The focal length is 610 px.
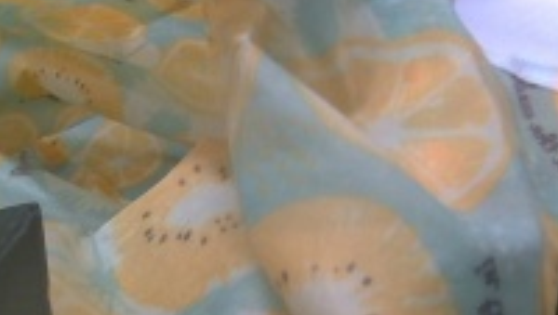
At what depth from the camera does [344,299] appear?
93 mm

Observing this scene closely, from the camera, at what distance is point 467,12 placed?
0.397 m

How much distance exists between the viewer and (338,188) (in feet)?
0.310

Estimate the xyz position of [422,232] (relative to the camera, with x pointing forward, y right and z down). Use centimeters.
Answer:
(9.4, 2.2, 1.2)

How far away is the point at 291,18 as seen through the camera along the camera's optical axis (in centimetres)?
12.0

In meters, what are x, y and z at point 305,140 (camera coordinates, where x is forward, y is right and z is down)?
(0.097, 0.004, -0.003)

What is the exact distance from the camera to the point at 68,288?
0.332ft

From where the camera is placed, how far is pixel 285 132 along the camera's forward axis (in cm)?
9.8

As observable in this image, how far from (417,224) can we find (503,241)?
15 millimetres

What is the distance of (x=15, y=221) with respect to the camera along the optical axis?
0.084m

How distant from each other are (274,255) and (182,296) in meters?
0.026

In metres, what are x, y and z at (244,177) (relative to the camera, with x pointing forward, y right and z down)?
(0.104, -0.006, 0.003)

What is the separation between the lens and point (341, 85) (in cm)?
12.6

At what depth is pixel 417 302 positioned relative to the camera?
3.57 inches
